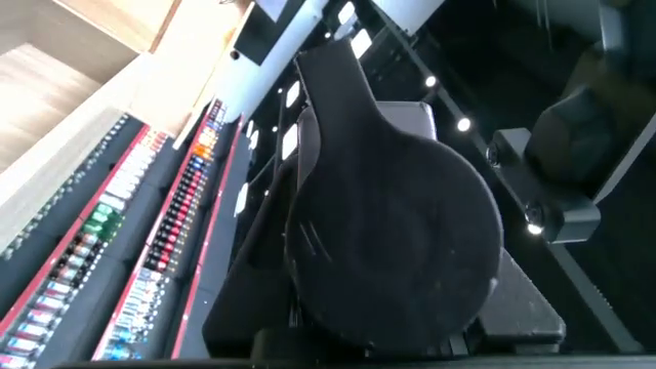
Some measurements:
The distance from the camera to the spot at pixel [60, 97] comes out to 0.79 m.
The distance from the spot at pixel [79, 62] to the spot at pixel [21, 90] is 0.18 m.
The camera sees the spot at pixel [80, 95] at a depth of 0.83 m.
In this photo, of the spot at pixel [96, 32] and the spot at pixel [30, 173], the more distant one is the spot at pixel [96, 32].
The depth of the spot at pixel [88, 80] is 0.88 m.
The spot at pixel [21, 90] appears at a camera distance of 0.73 m.
